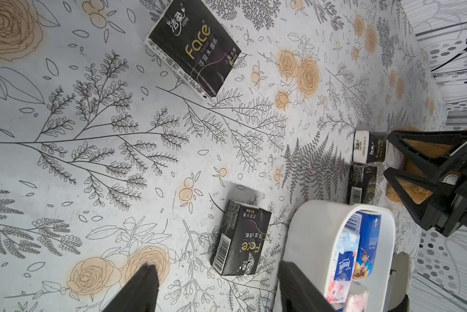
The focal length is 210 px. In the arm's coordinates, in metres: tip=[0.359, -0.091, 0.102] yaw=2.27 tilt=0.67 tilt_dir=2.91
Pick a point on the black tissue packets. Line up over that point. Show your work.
Black tissue packets: pixel (193, 39)
Spot straight below the gripper: (153, 210)
Offset right in the image ≈ 0.024 m
Offset up in the image ≈ 0.123 m
Image right, in the arm's axes = (cos(yaw), sin(yaw)) = (cos(2.27), sin(2.27)) = (-0.644, 0.765)
Image up, in the arm's axes = (-sin(yaw), cos(yaw)) = (-0.765, -0.644)
Move = offset right × image right + offset up × image up = 0.024 × (-0.644, 0.765) + 0.123 × (-0.765, -0.644) = (-0.110, -0.061) m
New position = tip + move = (0.359, -0.091) + (-0.110, -0.061) = (0.249, -0.152) m
Distance to move = √((-0.110)² + (-0.061)²) = 0.126 m
Already lined up (within 0.02 m)? 0.126 ≥ 0.02, so no
